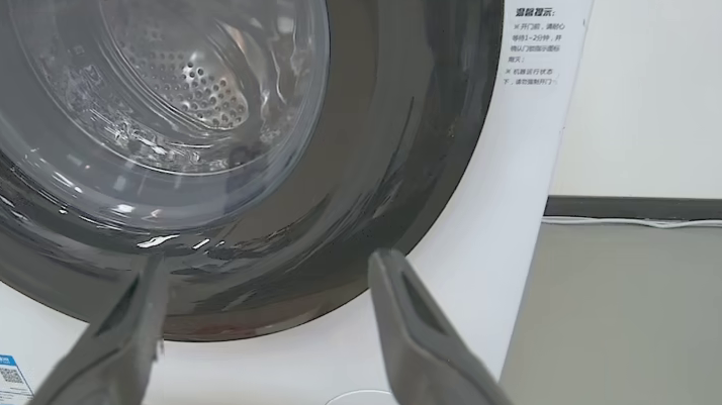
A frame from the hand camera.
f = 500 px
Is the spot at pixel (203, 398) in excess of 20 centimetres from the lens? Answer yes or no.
yes
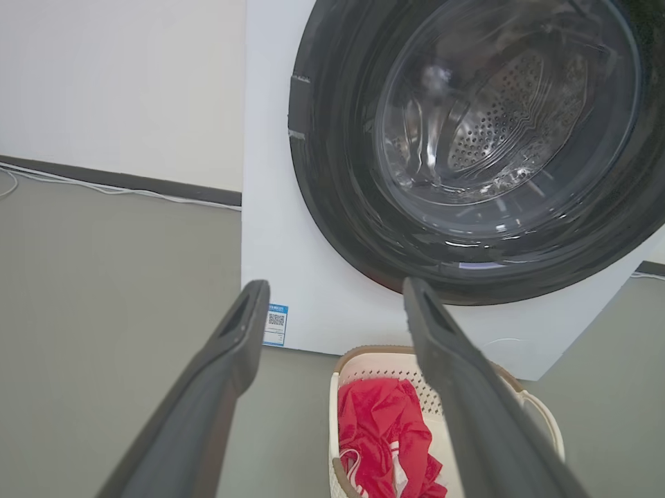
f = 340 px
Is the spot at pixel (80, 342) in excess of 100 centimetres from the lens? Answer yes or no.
no
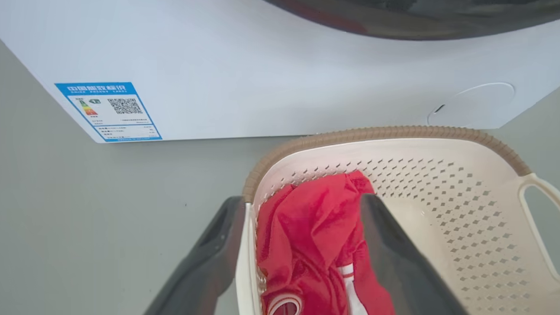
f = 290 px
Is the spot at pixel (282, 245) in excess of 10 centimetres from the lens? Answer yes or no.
yes
